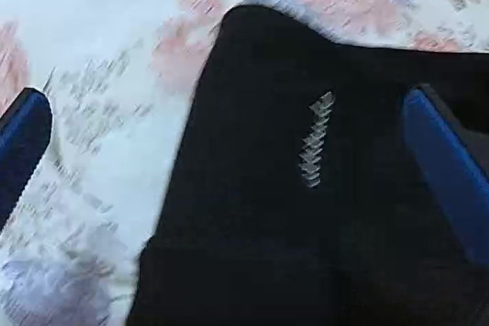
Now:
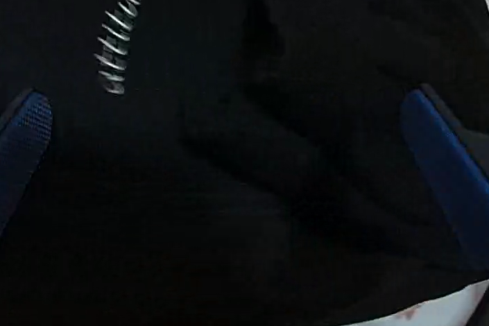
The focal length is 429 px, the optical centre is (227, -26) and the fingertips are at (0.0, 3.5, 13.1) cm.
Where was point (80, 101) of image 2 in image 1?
[289, 194]
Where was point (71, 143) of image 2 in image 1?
[284, 219]
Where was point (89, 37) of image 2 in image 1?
[293, 154]
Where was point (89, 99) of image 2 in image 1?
[296, 192]
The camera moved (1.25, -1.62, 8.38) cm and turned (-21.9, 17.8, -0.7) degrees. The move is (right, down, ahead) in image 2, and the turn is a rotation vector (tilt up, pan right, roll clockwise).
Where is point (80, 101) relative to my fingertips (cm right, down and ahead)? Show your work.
Same point in image 1: (289, 194)
Lens distortion: too large to triangulate
Depth ≈ 14.6 cm
Right of the camera ≈ -5.4 cm
Down from the camera ≈ 4.7 cm
Offset = (right, down, depth) − fingertips = (-5.4, 4.7, 14.6) − (0.0, 3.5, 13.1) = (-5.4, 1.2, 1.5) cm
Between the fingers? no
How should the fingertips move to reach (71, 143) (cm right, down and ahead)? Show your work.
Same point in image 1: (284, 219)
Lens distortion: too large to triangulate
Depth ≈ 13.8 cm
Right of the camera ≈ -5.6 cm
Down from the camera ≈ 6.0 cm
Offset = (right, down, depth) − fingertips = (-5.6, 6.0, 13.8) − (0.0, 3.5, 13.1) = (-5.6, 2.5, 0.7) cm
Between the fingers? no
